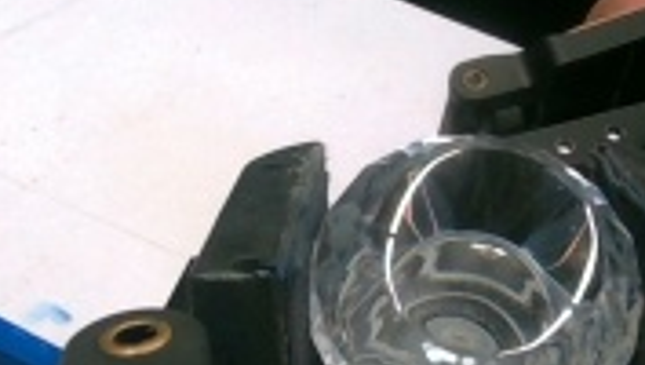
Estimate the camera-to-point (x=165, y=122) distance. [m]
0.358
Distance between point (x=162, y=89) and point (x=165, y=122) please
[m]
0.026
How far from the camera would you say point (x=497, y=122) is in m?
0.157
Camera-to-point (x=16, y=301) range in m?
0.263
